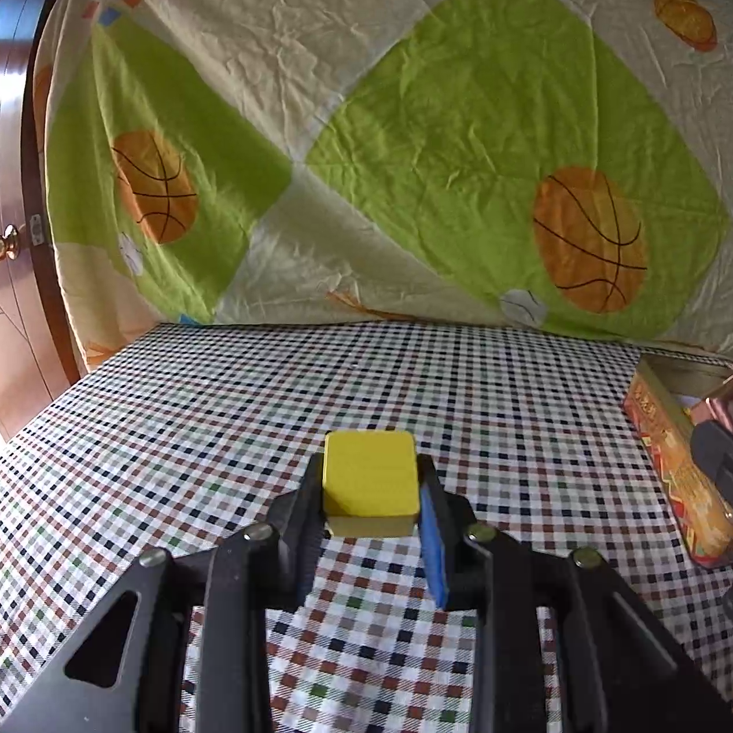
### narrower than 0.04 meters, the yellow block seen at [368, 467]? Reply YES or NO.
YES

